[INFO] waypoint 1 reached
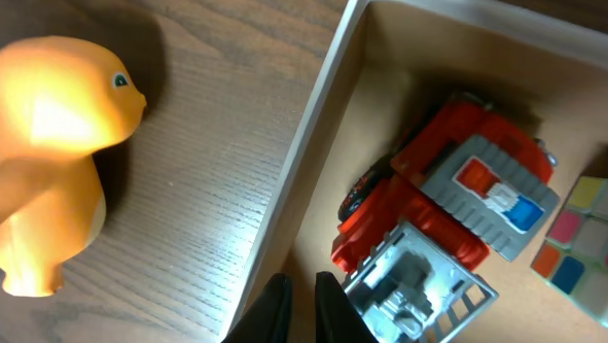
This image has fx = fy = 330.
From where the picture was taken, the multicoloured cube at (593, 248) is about 14.0 centimetres away.
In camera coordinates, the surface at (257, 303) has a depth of 7.6 centimetres.
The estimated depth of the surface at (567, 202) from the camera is 16.8 centimetres.
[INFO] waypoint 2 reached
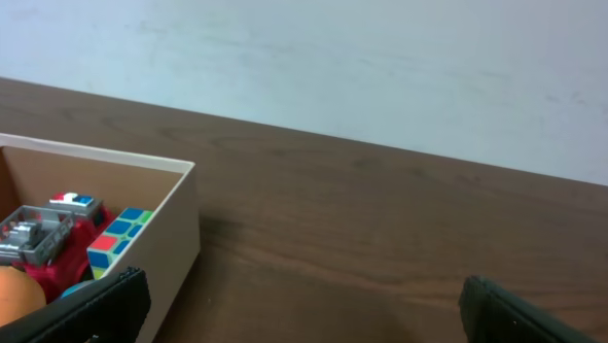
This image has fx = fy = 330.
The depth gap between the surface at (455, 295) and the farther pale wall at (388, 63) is 21.7 centimetres.
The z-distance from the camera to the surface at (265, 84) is 59.5 centimetres.
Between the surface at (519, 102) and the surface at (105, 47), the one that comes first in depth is the surface at (519, 102).
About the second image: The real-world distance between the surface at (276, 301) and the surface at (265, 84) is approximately 40.5 centimetres.
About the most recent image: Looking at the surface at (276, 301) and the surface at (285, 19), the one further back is the surface at (285, 19).
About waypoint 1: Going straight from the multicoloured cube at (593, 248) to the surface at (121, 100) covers 23.0 centimetres.
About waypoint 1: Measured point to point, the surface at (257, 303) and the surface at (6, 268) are 17.3 centimetres apart.
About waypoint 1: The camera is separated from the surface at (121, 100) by 17.2 centimetres.
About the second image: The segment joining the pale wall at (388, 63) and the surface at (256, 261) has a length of 38.3 centimetres.
